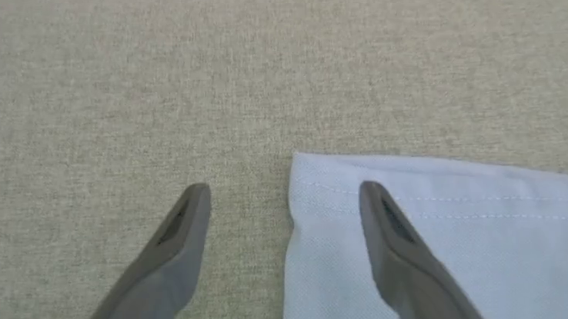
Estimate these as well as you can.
**What's the depth of the spot at (75, 141) in this frame? (in inches) Tell me briefly.**
5.8 in or so.

**what's the real distance the spot at (75, 141) to the spot at (503, 15)
(in inches) Tell me briefly.**
Around 7.6 in.

**What's the range from the camera to the spot at (503, 15)? (in inches) Tell me briefly.**
Roughly 6.7 in from the viewpoint.

